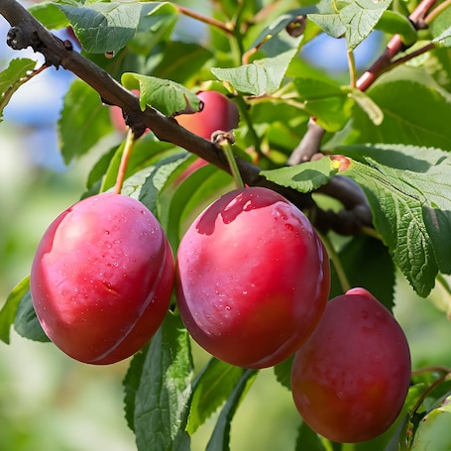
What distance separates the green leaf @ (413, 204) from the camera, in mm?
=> 347
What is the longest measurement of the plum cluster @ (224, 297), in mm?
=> 108
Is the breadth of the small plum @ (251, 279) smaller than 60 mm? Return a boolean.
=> True
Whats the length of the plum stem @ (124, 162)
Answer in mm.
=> 20
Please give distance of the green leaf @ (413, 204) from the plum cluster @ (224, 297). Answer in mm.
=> 64
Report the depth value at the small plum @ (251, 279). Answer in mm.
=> 326
